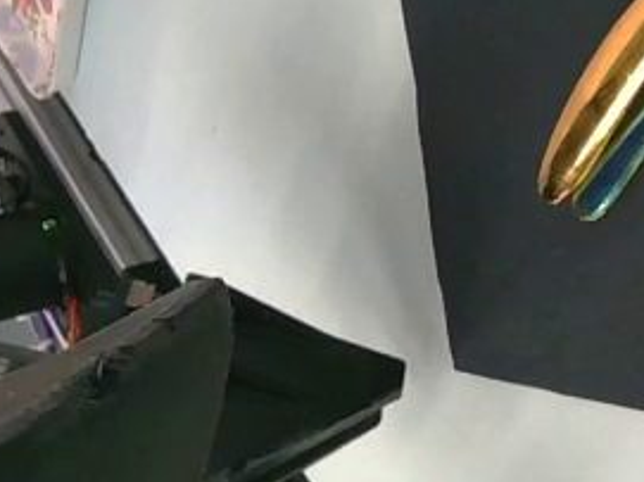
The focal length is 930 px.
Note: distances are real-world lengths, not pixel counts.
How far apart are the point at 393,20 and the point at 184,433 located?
0.718 ft

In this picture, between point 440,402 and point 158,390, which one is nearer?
point 158,390

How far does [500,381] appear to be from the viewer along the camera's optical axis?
0.318 m

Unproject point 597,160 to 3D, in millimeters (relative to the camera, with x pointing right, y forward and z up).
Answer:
(79, 258, 23)

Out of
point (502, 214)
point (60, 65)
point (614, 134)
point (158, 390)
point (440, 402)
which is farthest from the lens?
point (60, 65)

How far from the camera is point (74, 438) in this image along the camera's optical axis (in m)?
0.103

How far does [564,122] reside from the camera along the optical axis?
0.263 metres

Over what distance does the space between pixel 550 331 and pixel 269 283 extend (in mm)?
168

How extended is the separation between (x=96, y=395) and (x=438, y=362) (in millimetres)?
246

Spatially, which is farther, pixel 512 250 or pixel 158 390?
pixel 512 250

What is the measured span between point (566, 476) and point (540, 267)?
0.071m

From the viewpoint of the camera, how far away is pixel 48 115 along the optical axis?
59.2cm

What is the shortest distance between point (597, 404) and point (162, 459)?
0.190m

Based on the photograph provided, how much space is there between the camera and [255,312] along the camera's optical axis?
314mm

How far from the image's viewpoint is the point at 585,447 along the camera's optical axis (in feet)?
0.958

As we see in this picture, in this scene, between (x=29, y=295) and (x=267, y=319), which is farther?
(x=29, y=295)

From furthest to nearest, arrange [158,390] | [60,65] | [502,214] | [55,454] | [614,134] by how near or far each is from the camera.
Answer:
[60,65]
[502,214]
[614,134]
[158,390]
[55,454]

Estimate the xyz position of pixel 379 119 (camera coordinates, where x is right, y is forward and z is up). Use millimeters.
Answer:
(21, 341, 44)

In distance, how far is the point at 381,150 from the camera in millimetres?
343

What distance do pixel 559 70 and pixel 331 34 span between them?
11.3cm

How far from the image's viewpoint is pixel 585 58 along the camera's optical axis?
256 mm

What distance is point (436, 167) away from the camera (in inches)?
12.53

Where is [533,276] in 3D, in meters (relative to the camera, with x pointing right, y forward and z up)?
(0.067, 0.292, -0.012)
